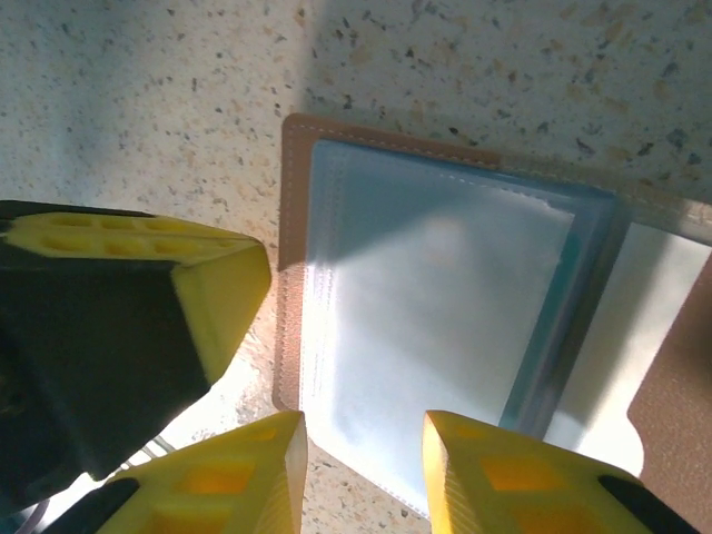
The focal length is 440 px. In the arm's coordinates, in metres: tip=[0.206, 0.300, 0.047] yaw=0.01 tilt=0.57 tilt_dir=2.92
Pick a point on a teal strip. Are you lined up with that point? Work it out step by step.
Teal strip: pixel (540, 340)
Where the gripper would land: (408, 383)
Offset right in the image ≈ 0.029 m
Offset up in the image ≈ 0.020 m
Image right, in the arm's axes = (cos(yaw), sin(yaw)) = (cos(0.01), sin(0.01)) = (1.000, 0.010)
Image up, in the arm's axes = (-sin(yaw), cos(yaw)) = (-0.010, 1.000)
Move = offset right * image right + offset up * image up = 0.029 * (1.000, 0.010) + 0.020 * (-0.010, 1.000) = (0.029, 0.020) m
Goal = tip + move = (0.206, 0.300) + (0.029, 0.020) = (0.235, 0.320) m
Length of the move = sqrt(0.029^2 + 0.020^2) = 0.035 m
Lined up (within 0.02 m)? 0.035 >= 0.02, so no
